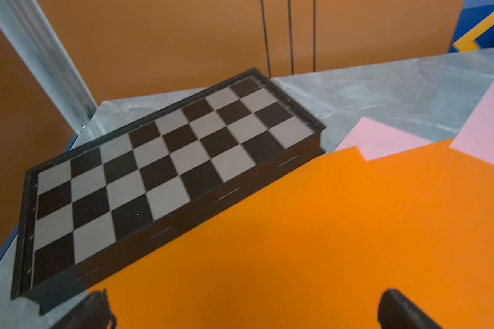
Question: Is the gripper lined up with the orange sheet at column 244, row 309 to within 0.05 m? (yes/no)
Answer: No.

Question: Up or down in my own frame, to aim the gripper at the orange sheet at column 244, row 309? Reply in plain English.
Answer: In the end effector's frame, the vertical direction toward the orange sheet at column 244, row 309 is down.

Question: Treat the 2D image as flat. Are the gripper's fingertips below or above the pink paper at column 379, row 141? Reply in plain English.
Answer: In the 2D image, the gripper's fingertips are below the pink paper at column 379, row 141.

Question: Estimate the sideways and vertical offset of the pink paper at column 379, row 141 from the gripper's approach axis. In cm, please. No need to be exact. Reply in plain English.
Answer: The sideways and vertical offset from the gripper's axis to the pink paper at column 379, row 141 is 15 cm right and 5 cm down.

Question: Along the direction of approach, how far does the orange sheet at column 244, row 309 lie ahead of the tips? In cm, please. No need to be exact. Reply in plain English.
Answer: Along the tool axis, the orange sheet at column 244, row 309 sits beyond the tool tip by 8 cm.

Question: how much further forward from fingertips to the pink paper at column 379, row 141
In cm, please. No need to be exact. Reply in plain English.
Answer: The fingertips would draw even with the pink paper at column 379, row 141 after a forward move of 23 cm.

